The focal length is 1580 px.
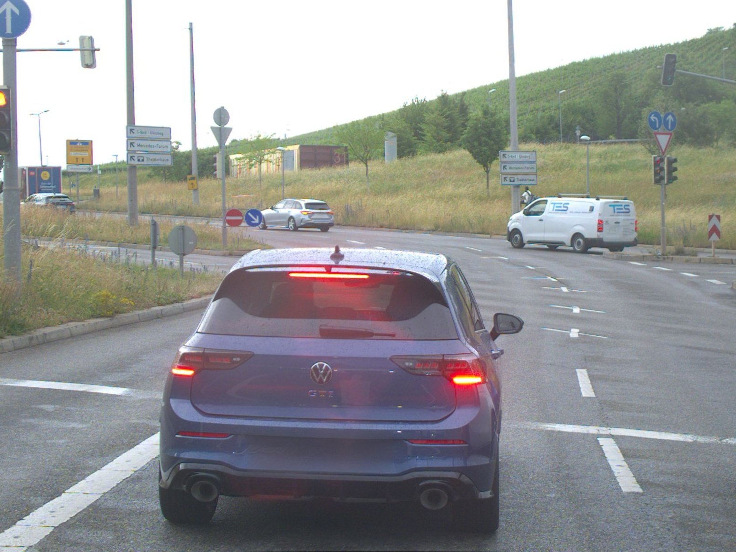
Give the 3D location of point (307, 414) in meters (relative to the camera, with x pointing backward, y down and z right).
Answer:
(-7.53, 0.66, -0.29)

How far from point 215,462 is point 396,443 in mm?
868

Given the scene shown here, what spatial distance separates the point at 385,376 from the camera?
7.49 m

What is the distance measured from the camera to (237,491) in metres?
7.46

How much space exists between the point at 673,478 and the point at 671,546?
2.33m

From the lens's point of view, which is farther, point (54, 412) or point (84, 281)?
point (84, 281)

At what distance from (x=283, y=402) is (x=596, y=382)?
986 cm

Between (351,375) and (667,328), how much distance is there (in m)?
17.8

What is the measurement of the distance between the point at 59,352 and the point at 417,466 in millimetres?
11584

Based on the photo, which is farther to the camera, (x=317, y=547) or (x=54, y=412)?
(x=54, y=412)

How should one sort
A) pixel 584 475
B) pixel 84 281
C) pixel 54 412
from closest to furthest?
pixel 584 475
pixel 54 412
pixel 84 281

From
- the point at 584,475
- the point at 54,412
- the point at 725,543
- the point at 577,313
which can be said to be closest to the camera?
the point at 725,543

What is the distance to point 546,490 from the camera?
9.81 meters

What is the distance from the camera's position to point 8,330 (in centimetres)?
1862

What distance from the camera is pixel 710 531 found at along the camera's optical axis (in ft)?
28.0

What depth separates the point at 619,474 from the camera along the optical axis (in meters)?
10.4

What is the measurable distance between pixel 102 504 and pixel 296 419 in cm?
185

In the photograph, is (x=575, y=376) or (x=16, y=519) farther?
(x=575, y=376)

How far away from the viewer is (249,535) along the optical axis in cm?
756

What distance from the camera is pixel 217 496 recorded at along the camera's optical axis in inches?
298

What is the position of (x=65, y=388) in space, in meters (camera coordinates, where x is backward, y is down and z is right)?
(-14.79, 1.05, -2.84)

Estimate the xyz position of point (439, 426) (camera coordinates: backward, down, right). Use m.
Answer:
(-7.46, 0.71, 0.34)

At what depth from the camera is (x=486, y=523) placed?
25.2ft
